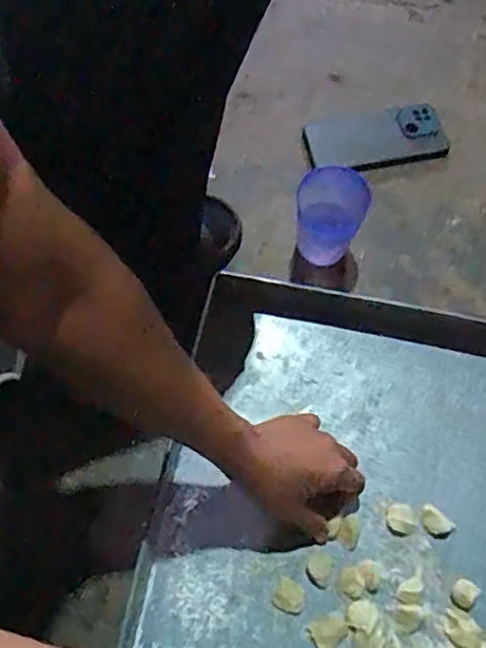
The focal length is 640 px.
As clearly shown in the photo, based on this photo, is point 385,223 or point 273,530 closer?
point 273,530

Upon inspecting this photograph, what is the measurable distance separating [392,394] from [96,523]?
0.33 m

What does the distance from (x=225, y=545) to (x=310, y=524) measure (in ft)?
0.30

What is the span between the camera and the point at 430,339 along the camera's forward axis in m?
0.71

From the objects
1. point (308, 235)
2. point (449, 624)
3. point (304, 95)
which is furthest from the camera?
point (304, 95)

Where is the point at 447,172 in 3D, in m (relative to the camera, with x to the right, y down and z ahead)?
(0.257, -0.193, 0.812)

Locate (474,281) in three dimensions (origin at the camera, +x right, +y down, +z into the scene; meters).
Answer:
(0.267, -0.050, 0.759)

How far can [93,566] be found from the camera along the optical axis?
63.4cm

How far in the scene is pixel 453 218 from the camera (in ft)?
2.59

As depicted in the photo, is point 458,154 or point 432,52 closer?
point 458,154

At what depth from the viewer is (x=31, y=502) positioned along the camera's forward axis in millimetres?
654

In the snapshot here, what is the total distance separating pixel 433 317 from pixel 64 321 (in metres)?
0.42

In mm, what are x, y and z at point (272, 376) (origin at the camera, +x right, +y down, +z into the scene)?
(31, 56, 707)

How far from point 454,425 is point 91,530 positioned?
383 millimetres

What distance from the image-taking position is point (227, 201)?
2.554 ft

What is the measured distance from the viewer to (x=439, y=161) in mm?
814

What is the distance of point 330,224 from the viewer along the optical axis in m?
0.74

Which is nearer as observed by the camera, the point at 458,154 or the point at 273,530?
the point at 273,530

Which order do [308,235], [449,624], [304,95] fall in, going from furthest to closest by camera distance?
1. [304,95]
2. [308,235]
3. [449,624]

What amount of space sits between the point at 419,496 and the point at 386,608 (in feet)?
0.35

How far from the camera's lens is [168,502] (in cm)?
66.2

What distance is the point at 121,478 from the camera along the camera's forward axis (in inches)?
26.36

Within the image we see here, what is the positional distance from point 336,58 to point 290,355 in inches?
18.53
